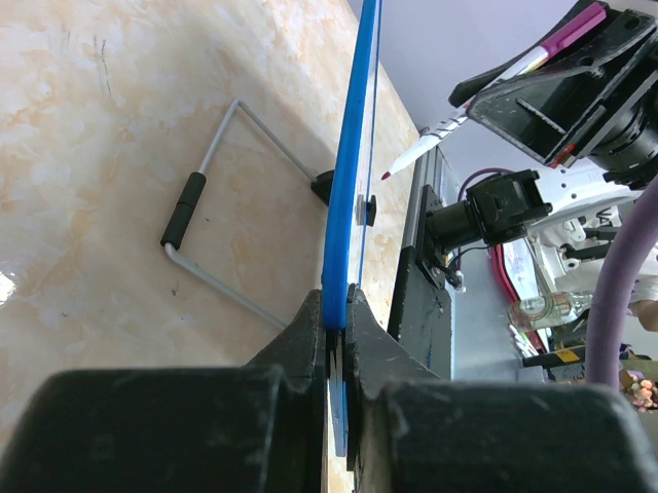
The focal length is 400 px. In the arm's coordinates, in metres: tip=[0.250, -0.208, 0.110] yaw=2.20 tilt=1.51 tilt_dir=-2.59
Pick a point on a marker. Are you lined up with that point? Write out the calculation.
Marker: at (592, 15)
Going straight down, the gripper lands at: (178, 356)
Offset right in the picture ~ 0.086 m
Offset up in the picture ~ 0.188 m
Picture right, in the arm's axes = (cos(yaw), sin(yaw)) = (cos(2.20), sin(2.20)) = (-0.589, 0.808)
Picture up, in the arm's axes = (-sin(yaw), cos(yaw)) = (-0.808, -0.589)
Move = offset right * picture right + offset up * picture up = 0.086 * (-0.589, 0.808) + 0.188 * (-0.808, -0.589) = (-0.203, -0.041) m
Target = tip + move = (0.250, -0.208) + (-0.203, -0.041) = (0.047, -0.249) m
Distance to move = sqrt((-0.203)**2 + (-0.041)**2) = 0.207 m
Lined up (within 0.02 m)? 0.207 >= 0.02, so no
